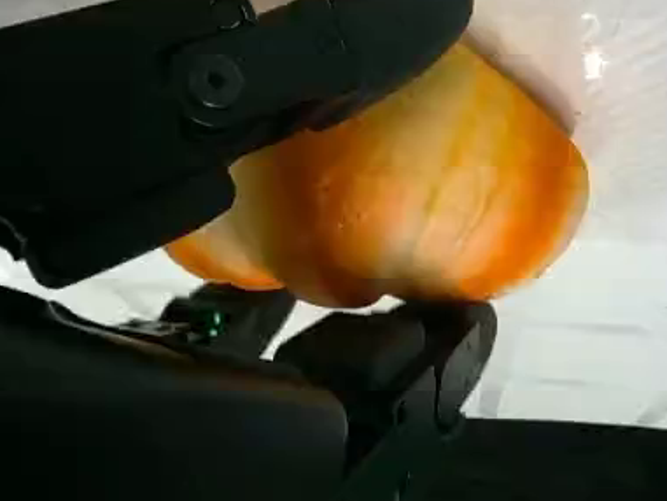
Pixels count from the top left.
depth at the bread near x=410, y=195 ... 122 mm
sensor-to-spot at x=627, y=388 distance ... 333 mm
lens-to-spot at x=221, y=74 distance ... 77 mm
the spot at x=9, y=7 camera depth ... 149 mm
distance from the bread near x=410, y=195 to the spot at x=529, y=375 ... 242 mm
measured depth of the spot at x=529, y=375 ... 338 mm
